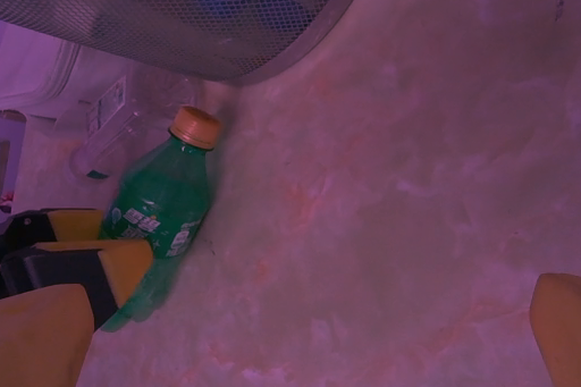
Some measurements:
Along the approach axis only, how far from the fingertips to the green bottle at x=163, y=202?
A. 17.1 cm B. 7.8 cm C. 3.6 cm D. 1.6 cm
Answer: A.
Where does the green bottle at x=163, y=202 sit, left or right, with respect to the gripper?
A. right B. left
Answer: B.
